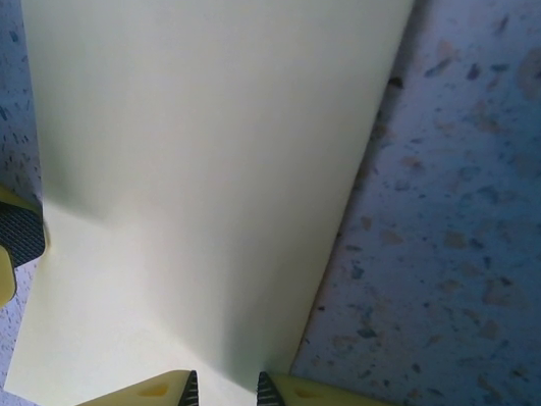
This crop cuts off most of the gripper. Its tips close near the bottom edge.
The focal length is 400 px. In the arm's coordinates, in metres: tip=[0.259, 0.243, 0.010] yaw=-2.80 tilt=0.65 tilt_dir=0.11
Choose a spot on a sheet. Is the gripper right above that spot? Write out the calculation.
Sheet: pixel (204, 145)
Going straight down, the gripper lands at: (242, 380)
Error right in the picture ≈ -0.008 m
Error up in the picture ≈ 0.055 m
Picture right, in the arm's axes = (cos(yaw), sin(yaw)) = (cos(-2.80), sin(-2.80)) = (-0.942, -0.335)
Picture up, in the arm's axes = (-sin(yaw), cos(yaw)) = (0.335, -0.942)
Move = error right × picture right + error up × picture up = -0.008 × (-0.942, -0.335) + 0.055 × (0.335, -0.942) = (0.026, -0.049) m
Target = tip + move = (0.259, 0.243) + (0.026, -0.049) = (0.285, 0.194) m
Distance to move = √(0.026² + (-0.049)²) = 0.055 m
Lined up (within 0.02 m)? 0.055 ≥ 0.02, so no
